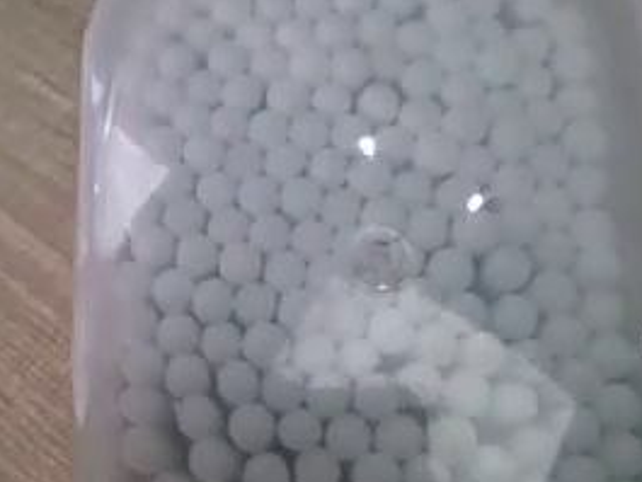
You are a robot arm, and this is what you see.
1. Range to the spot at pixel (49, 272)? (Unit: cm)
16.8
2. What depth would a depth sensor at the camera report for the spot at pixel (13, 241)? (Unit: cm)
17.0
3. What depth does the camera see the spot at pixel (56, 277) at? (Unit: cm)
16.8
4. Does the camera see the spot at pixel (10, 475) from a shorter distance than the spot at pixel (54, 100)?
Yes.
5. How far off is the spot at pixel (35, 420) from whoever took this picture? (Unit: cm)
15.8
